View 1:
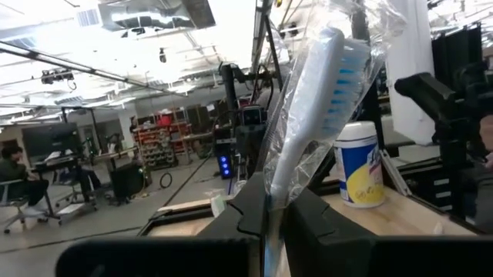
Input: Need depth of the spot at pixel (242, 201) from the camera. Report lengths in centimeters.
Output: 7.8 cm
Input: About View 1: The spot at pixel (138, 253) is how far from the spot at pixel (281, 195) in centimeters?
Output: 5.5 cm
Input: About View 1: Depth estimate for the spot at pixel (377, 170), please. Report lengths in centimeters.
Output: 67.4 cm
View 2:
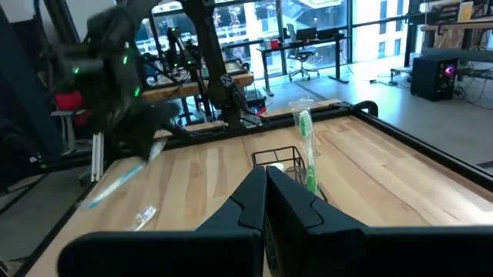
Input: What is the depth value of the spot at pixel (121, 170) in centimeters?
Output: 64.7 cm
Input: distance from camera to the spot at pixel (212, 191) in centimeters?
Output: 50.3 cm
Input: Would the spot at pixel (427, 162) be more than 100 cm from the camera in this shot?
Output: no
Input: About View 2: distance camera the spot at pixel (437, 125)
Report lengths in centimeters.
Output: 230.6 cm
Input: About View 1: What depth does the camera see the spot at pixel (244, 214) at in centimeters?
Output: 6.9 cm
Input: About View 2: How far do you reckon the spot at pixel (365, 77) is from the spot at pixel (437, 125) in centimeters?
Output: 190.5 cm
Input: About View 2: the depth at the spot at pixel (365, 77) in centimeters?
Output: 401.1 cm
